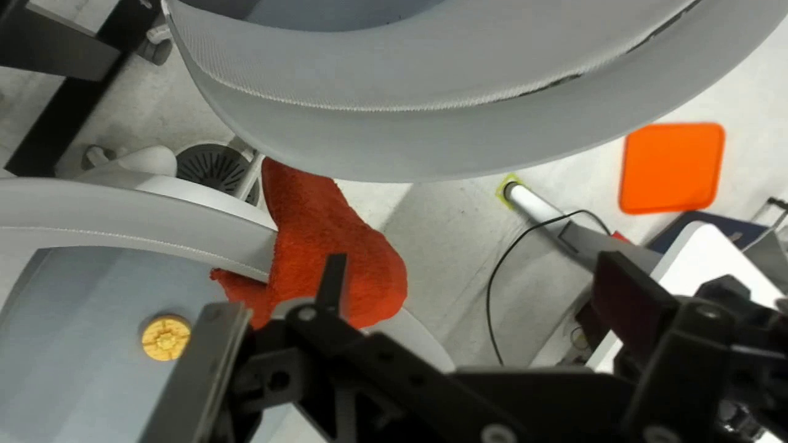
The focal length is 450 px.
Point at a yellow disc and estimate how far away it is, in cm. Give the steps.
Pixel: (168, 331)
Endpoints: (165, 315), (165, 360)
Span in the image = 360 - 315 = 45 px
True span ≈ 7.4 cm
Distance from the camera = focal length × true span / span in the image = 450 × 7.4 / 45 = 74.0 cm
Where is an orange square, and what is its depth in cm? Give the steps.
Pixel: (671, 151)
Endpoints: (671, 124), (671, 211)
Span in the image = 211 - 124 = 87 px
True span ≈ 28.1 cm
Distance from the camera = focal length × true span / span in the image = 450 × 28.1 / 87 = 145.3 cm
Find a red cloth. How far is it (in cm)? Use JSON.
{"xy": [324, 229], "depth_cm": 32.5}
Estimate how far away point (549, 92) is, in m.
0.279
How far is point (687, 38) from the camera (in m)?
0.292
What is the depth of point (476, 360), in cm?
140.7
